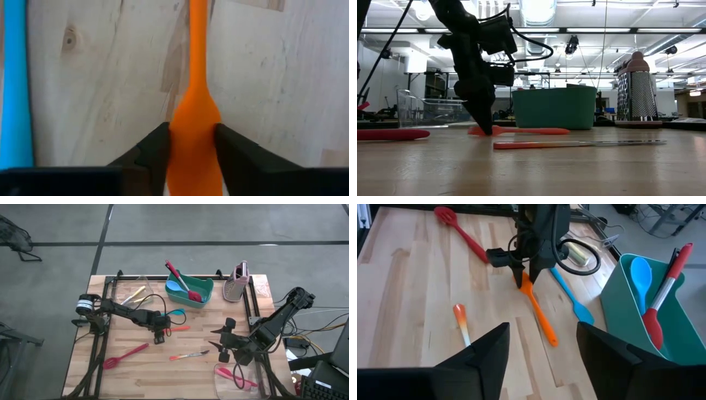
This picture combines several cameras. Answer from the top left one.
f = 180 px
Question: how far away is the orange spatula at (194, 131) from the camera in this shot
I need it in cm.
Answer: 9.8

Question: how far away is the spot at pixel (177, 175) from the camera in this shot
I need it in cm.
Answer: 10.2

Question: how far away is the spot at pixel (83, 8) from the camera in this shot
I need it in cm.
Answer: 10.2

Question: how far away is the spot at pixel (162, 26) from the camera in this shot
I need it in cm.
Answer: 10.4

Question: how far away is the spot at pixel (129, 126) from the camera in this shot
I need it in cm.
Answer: 10.9

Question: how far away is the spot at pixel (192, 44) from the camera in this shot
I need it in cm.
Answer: 10.1

